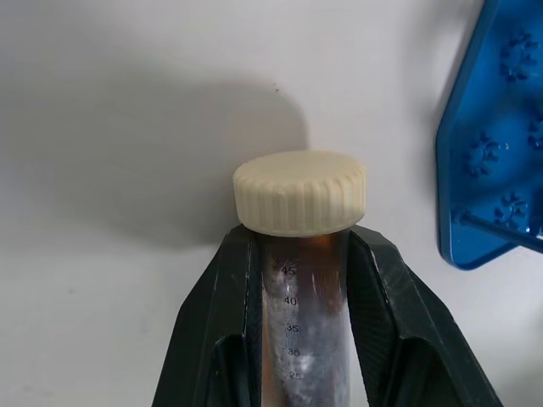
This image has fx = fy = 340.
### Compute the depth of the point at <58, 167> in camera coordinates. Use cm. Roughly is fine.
8 centimetres

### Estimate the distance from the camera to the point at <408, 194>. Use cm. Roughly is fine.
13 centimetres

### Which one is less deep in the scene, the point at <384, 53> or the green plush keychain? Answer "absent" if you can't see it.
absent

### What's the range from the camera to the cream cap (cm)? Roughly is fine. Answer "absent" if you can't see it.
7 centimetres

